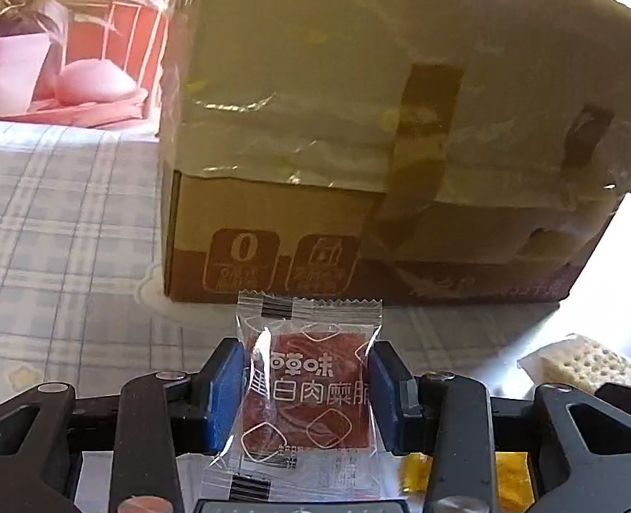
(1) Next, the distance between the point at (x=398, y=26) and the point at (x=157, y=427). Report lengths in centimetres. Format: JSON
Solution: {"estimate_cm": 18.7}
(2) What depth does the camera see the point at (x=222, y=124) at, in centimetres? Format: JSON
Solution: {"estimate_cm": 22.2}
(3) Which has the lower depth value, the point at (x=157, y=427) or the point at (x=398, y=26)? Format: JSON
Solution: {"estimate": "point at (x=157, y=427)"}
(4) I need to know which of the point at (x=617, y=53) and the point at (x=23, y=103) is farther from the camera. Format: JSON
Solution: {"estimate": "point at (x=23, y=103)"}
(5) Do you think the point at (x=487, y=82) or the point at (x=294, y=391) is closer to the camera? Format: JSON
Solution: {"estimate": "point at (x=294, y=391)"}
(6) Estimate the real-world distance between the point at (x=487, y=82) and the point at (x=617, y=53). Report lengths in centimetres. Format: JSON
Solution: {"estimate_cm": 8.5}
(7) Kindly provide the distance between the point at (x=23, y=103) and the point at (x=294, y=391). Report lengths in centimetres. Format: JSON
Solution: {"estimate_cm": 46.1}
